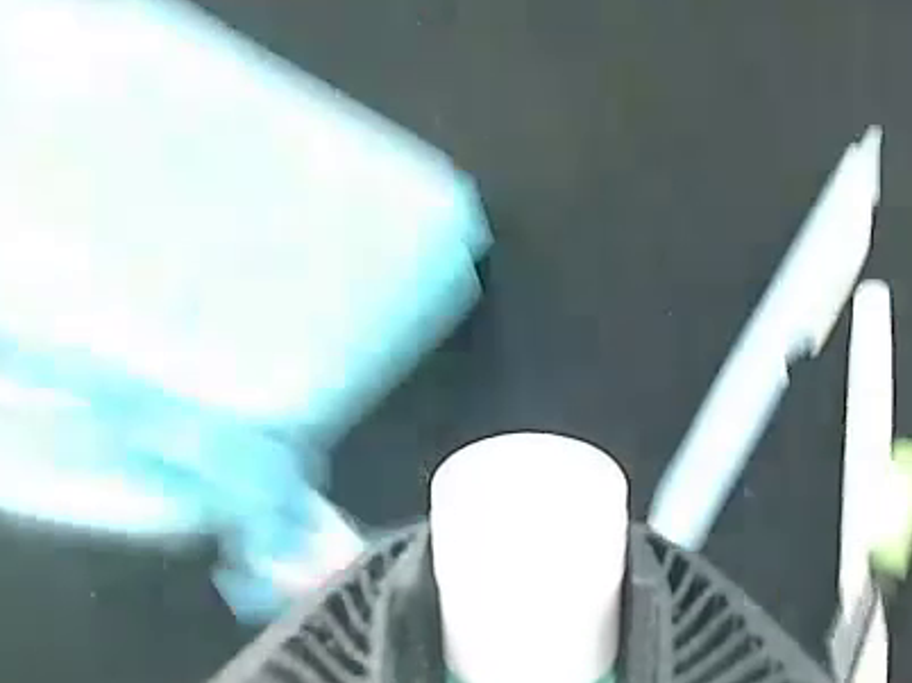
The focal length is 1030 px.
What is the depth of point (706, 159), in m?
0.33
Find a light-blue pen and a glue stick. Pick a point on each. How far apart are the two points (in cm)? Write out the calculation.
Light-blue pen: pixel (813, 282), depth ≈ 32.3 cm
Glue stick: pixel (532, 509), depth ≈ 11.5 cm
Difference in the image plane ≈ 9.3 cm
Depth difference = 32.3 - 11.5 = 20.8 cm
Total distance = √(difference in the image plane² + depth difference²) = √(9.3² + 20.8²) = 22.8 cm
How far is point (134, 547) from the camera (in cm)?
28.1
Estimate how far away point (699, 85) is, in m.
0.34
